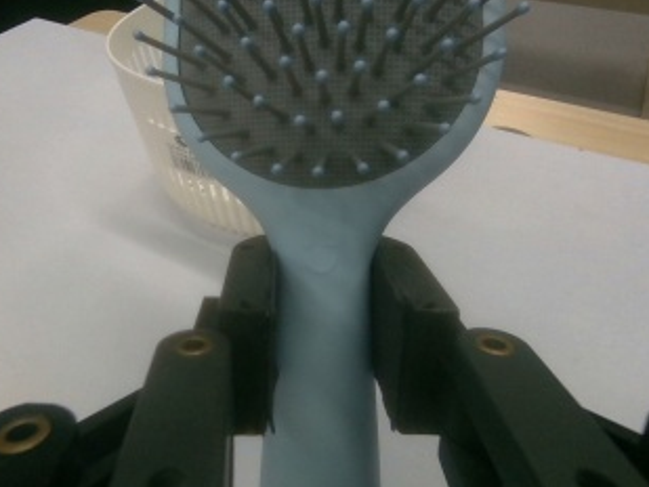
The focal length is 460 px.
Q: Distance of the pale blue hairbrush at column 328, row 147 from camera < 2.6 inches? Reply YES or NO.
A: NO.
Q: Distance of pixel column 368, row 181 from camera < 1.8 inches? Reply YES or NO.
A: NO.
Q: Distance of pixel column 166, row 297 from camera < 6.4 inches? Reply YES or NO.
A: NO.
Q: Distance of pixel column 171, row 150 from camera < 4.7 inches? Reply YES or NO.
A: NO.
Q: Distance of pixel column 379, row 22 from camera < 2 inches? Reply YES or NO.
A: NO.
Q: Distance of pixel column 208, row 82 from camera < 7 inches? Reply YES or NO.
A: YES.
